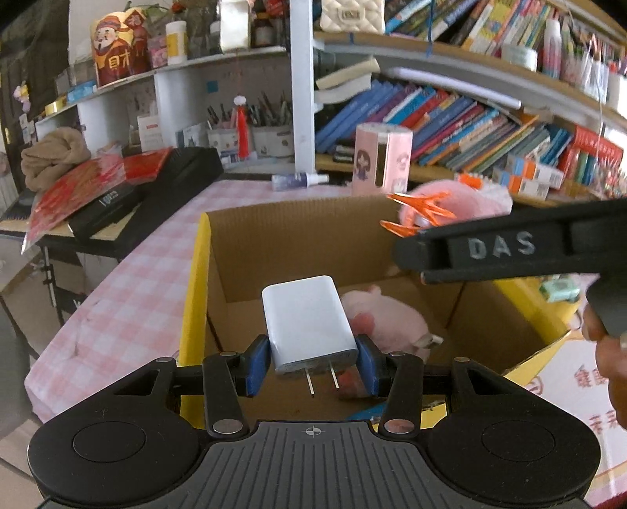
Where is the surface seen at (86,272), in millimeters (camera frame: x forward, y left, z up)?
(1038, 1045, -10)

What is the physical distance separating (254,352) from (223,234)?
0.179 metres

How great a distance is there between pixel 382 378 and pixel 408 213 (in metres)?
0.098

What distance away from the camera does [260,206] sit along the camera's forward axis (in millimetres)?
262

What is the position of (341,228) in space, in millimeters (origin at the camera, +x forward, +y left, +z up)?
(293, -26, 42)

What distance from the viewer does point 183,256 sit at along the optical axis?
393mm

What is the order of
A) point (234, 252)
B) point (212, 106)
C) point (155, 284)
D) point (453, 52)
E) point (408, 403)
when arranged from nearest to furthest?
point (408, 403), point (234, 252), point (155, 284), point (453, 52), point (212, 106)

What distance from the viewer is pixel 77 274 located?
1000mm

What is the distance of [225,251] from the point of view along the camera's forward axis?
0.906ft

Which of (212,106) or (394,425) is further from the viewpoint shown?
(212,106)

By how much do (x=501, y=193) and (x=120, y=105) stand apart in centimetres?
122.8

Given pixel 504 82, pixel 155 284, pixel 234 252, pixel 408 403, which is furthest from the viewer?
pixel 504 82

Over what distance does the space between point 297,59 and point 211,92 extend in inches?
18.78

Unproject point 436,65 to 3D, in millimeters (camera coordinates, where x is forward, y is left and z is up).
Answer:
(500, -275, 463)

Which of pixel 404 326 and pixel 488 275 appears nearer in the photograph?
pixel 488 275

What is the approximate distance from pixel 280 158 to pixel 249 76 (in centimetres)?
31.2

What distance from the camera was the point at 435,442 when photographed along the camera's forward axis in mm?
52

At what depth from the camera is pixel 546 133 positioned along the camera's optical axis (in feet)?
1.538

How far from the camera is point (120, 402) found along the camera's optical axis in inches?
2.34

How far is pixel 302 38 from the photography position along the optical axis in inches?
16.42

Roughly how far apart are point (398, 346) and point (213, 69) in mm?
947

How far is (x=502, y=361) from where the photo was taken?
0.197 metres

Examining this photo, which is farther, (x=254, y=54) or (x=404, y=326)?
(x=254, y=54)
